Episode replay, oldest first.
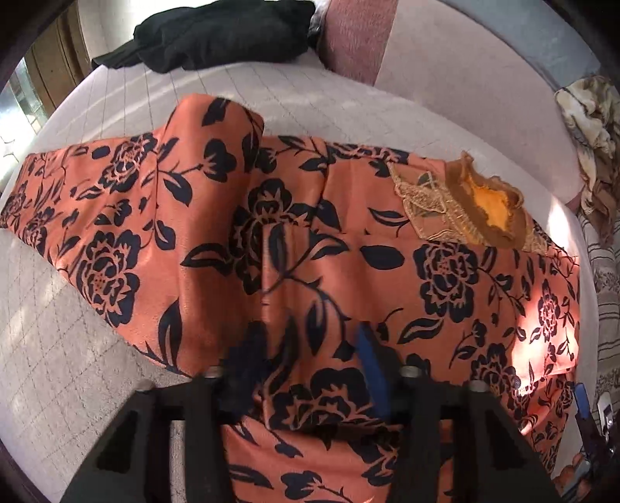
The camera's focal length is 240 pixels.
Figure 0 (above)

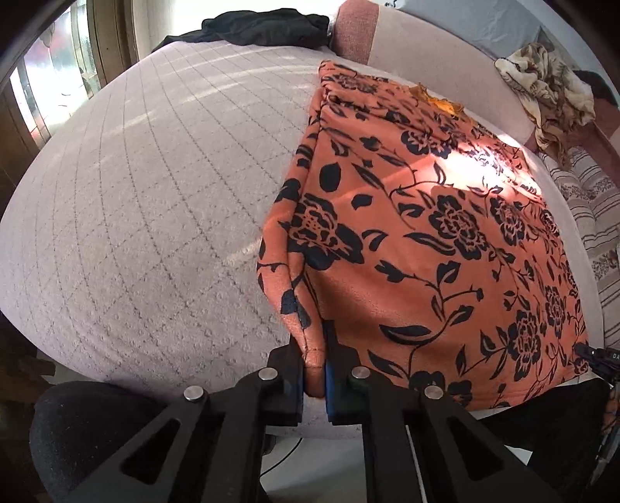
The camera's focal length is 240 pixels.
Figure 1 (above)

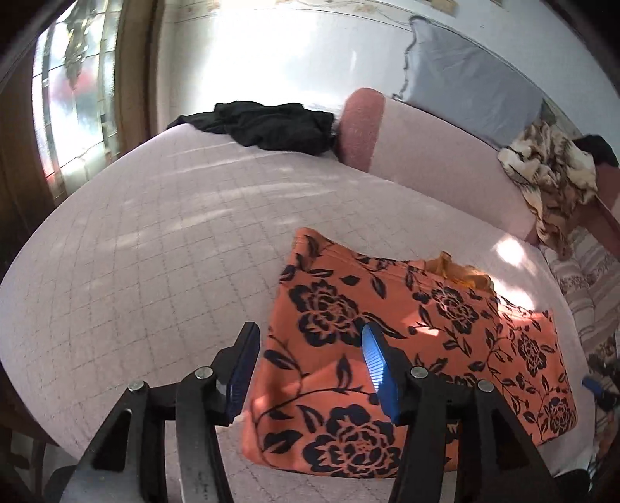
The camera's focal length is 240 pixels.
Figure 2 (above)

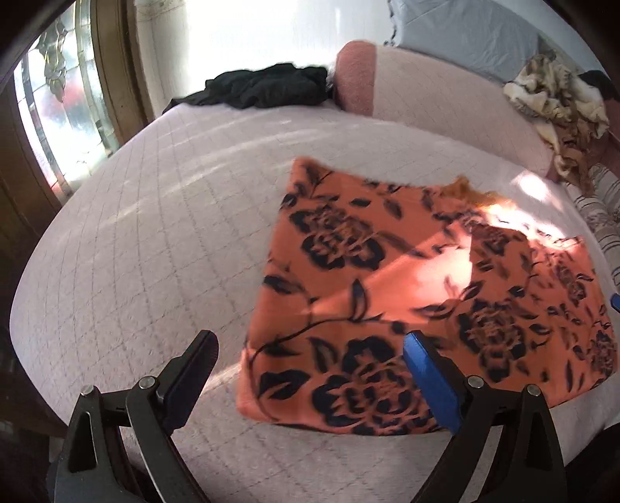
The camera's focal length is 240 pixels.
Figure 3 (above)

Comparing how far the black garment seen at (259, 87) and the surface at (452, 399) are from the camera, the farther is the black garment seen at (259, 87).
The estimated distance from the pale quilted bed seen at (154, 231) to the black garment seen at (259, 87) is 16.3 inches.
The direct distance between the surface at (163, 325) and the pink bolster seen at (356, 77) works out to 25.2 inches.
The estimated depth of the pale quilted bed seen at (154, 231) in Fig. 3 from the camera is 8.7 inches.
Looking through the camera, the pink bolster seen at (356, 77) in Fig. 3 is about 17.7 inches away.
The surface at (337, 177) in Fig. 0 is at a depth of 6.8 inches.
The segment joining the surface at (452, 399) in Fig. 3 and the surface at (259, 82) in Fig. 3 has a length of 24.2 inches.
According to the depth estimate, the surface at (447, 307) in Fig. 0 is 5.9 inches from the camera.
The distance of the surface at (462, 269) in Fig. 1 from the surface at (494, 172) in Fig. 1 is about 8.0 inches.
